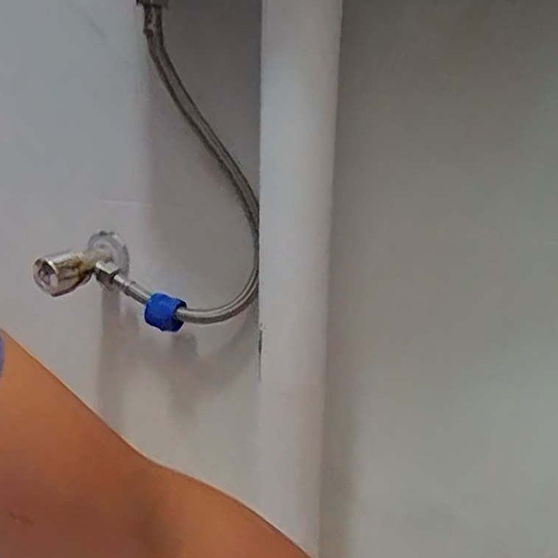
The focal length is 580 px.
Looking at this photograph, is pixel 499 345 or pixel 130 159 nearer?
pixel 499 345

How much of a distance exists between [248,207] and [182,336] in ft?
0.49

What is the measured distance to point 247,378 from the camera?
1.657 feet

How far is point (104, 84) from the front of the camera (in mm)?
507

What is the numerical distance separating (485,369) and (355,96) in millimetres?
268

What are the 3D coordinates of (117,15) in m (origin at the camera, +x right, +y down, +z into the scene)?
(-0.131, -0.214, 0.482)

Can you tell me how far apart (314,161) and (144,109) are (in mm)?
195

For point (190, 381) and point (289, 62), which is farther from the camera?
point (190, 381)

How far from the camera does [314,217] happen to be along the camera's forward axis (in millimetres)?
386

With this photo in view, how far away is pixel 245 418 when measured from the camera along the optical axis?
1.685ft

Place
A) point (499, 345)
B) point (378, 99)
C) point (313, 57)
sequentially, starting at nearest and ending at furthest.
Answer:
1. point (313, 57)
2. point (499, 345)
3. point (378, 99)

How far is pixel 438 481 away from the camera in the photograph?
19.37 inches

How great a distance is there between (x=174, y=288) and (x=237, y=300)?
8.4 cm

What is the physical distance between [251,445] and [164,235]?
204 mm

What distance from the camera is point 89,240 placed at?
0.54 m

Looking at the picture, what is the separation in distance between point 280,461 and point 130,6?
399 mm

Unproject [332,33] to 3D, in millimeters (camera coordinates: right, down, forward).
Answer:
(33, -150, 361)

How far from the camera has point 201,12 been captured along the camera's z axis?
42.2cm

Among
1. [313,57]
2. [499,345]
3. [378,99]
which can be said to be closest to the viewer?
[313,57]

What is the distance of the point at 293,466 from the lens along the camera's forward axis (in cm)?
50.1

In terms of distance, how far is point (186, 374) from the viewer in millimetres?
537

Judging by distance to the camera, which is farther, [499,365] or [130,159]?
[130,159]

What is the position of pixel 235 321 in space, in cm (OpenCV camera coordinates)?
(-3.8, 3.7, 49.8)
